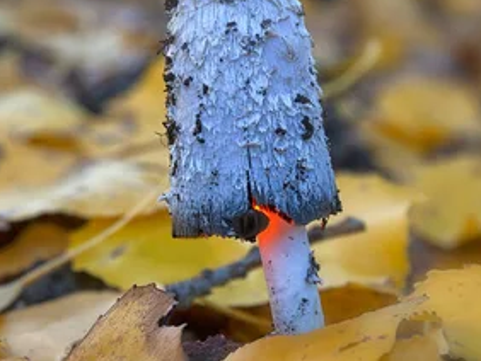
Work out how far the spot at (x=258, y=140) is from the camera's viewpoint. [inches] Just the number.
15.3

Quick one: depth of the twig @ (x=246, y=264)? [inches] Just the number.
18.8

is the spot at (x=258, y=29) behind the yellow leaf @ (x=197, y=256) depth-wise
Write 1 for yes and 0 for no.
0

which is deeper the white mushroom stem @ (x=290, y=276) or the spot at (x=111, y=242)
spot at (x=111, y=242)

